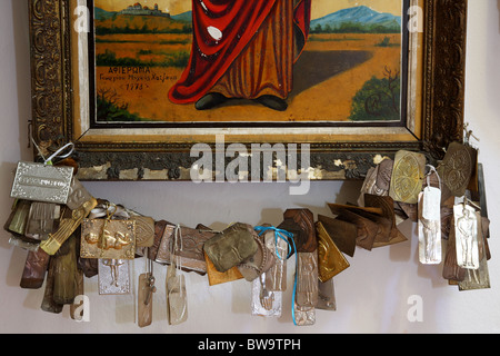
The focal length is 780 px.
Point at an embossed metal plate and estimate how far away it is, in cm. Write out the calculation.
Position in the image: (42, 183)
Endpoints: (13, 181), (70, 184)
Apparent size = sqrt((70 - 13)^2 + (184 - 181)^2) = 57 px
Physical size: about 5.8 cm
Depth = focal length * physical size / apparent size = 780 * 5.8 / 57 = 79.4 cm
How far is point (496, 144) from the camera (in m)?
0.87
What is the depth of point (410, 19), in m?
0.83
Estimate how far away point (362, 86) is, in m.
0.84
